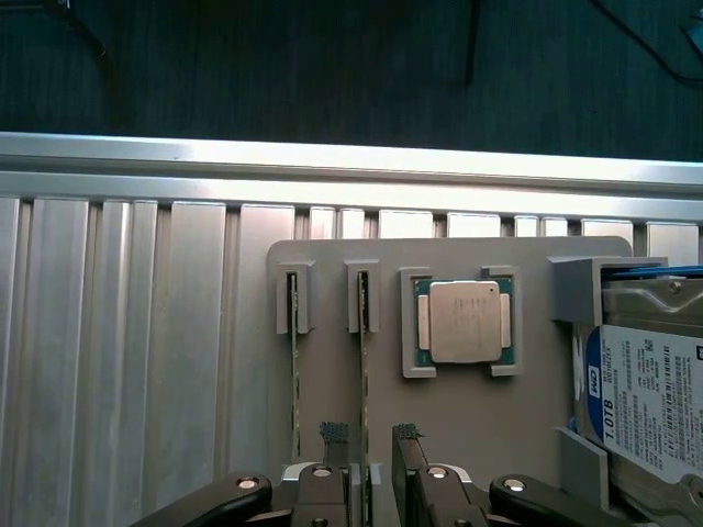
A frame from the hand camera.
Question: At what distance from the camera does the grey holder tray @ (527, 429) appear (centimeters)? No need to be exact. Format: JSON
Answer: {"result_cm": 24}

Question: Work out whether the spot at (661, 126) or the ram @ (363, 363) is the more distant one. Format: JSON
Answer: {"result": "spot at (661, 126)"}

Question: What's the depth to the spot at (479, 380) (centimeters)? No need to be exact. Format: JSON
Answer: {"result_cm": 24}

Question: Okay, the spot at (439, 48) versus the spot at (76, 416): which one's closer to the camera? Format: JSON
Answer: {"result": "spot at (76, 416)"}

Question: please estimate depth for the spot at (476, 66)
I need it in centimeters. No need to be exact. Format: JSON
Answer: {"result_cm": 114}

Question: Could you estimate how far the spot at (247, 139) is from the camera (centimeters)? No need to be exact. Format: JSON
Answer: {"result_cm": 110}

